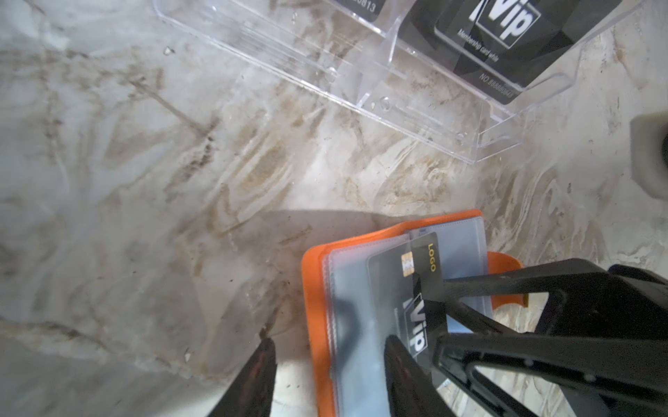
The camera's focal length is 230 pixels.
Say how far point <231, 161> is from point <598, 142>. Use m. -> 0.342
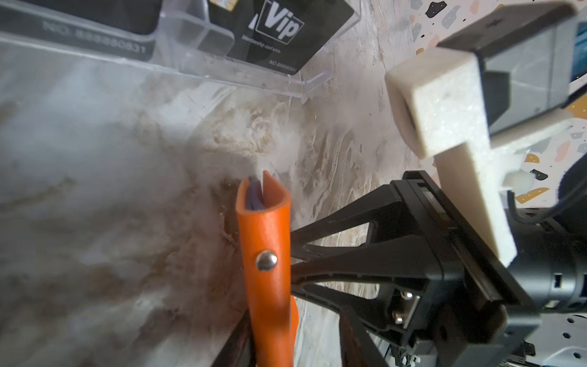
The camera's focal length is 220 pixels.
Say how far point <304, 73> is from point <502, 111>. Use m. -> 0.142
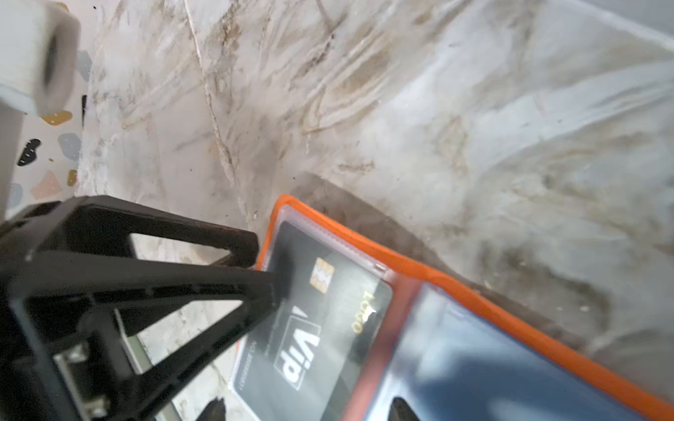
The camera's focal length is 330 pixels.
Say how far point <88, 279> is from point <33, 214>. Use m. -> 0.076
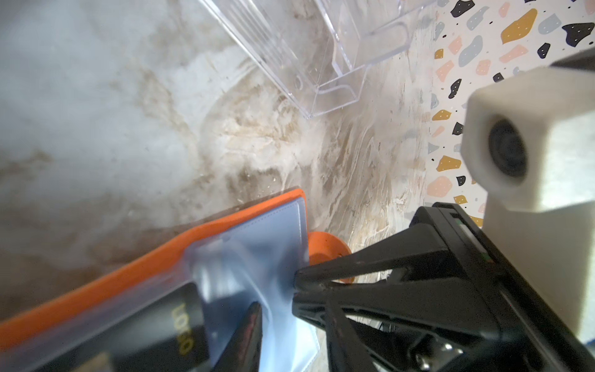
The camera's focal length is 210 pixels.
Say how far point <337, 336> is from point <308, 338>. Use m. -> 0.083
